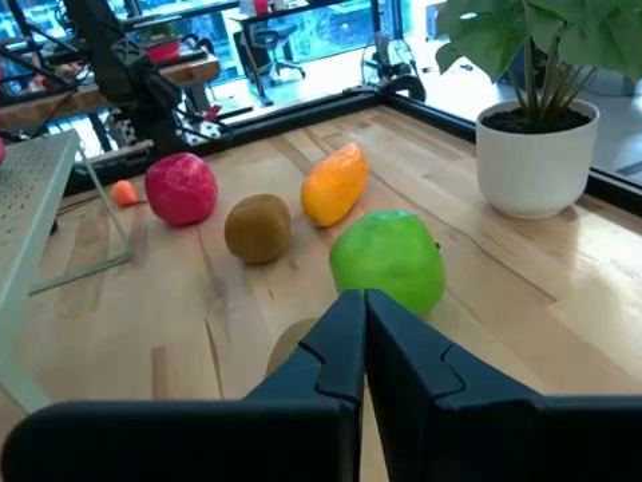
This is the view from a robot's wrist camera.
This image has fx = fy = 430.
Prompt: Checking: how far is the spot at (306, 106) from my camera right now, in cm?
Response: 76.3

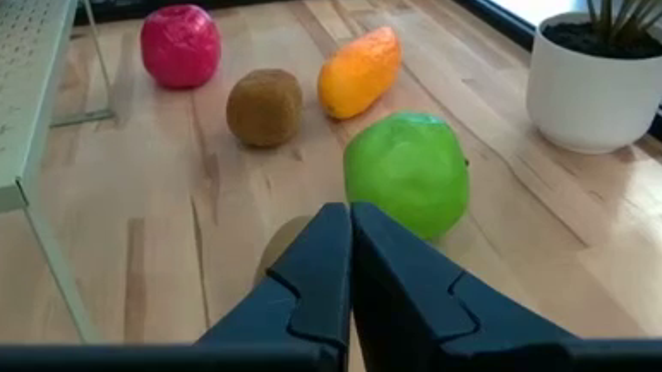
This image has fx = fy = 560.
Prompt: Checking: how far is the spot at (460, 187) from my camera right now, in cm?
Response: 32.3

